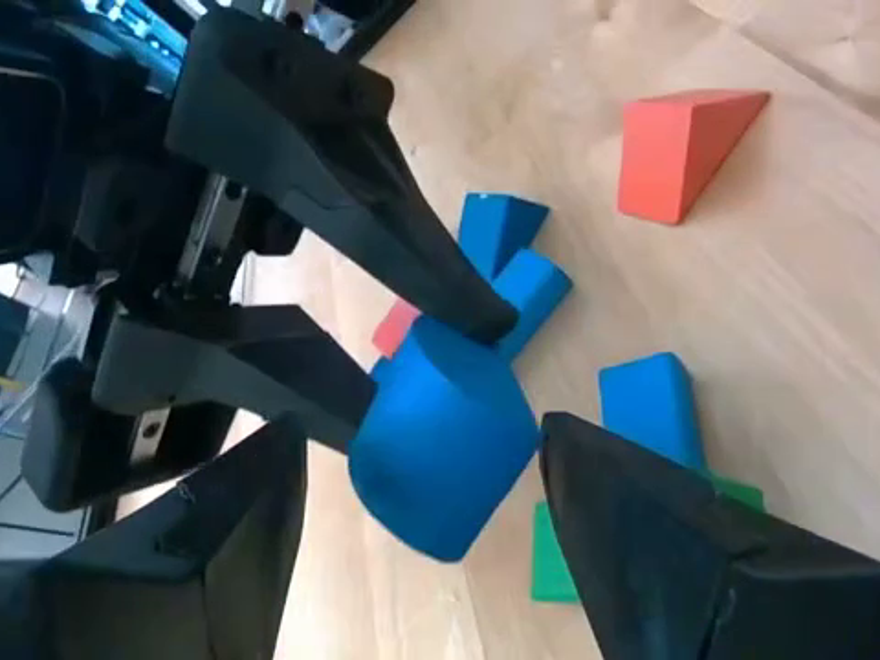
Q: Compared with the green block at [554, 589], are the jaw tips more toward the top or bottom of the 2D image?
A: top
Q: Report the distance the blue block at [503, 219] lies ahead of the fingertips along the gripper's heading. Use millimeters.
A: 163
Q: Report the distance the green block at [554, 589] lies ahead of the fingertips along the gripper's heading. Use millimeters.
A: 40
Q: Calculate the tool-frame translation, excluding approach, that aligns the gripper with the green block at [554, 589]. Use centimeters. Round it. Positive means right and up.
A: [4, -7]
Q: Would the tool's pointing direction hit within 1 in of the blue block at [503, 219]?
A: no
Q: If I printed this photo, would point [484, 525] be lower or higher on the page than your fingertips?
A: lower
